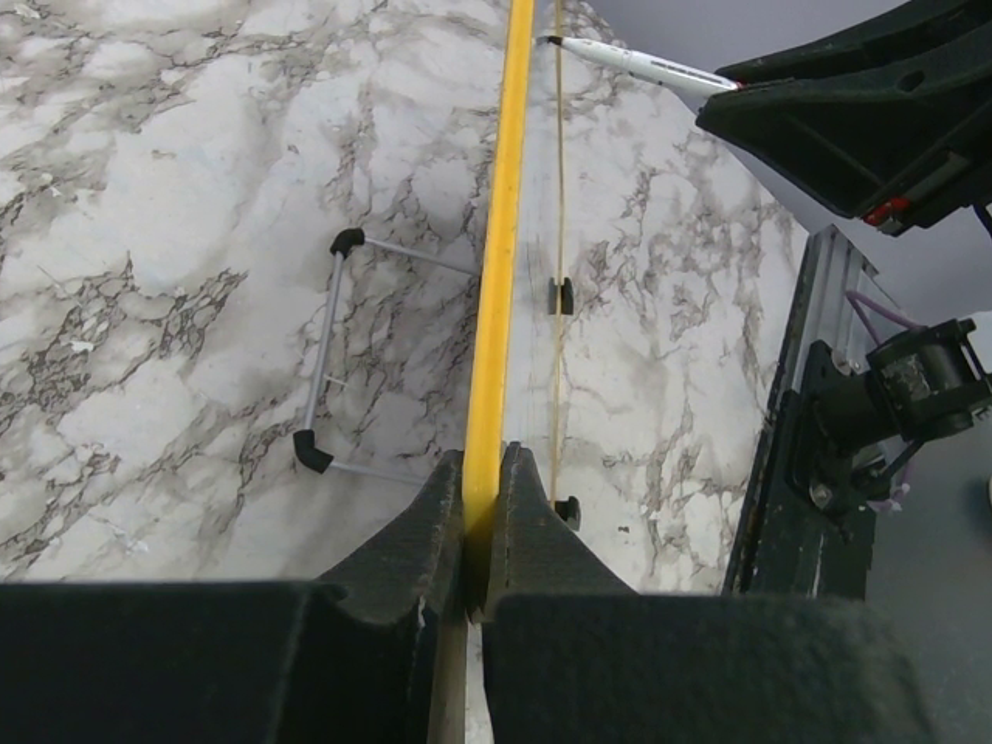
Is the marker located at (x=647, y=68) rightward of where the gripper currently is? Yes
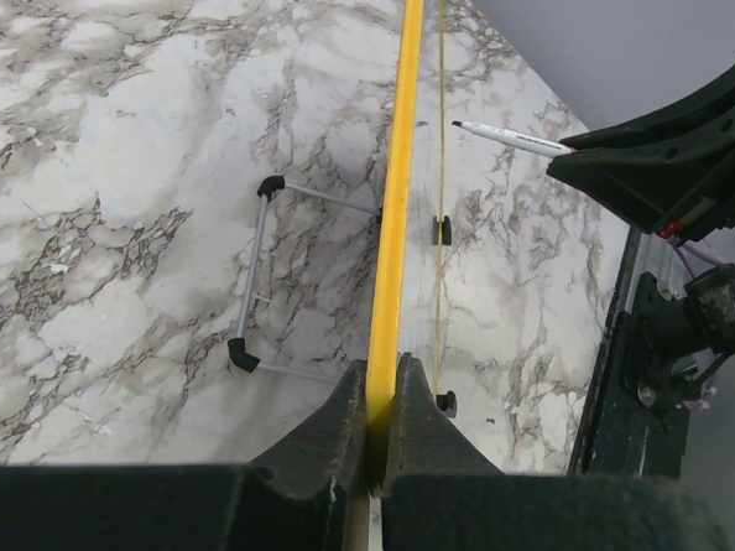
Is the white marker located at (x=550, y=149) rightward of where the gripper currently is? Yes
